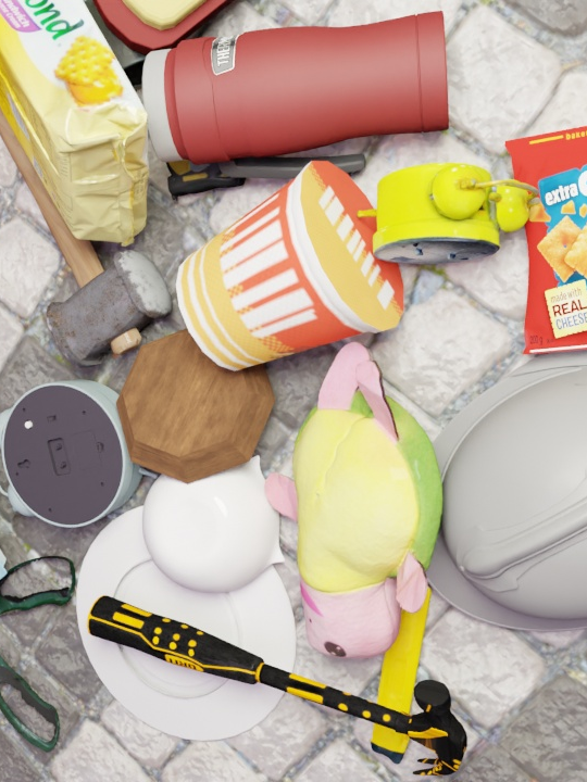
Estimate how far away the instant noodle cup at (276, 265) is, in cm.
70.9
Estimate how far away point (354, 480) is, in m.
0.657
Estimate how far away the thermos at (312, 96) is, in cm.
68.9
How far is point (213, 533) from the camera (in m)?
0.762
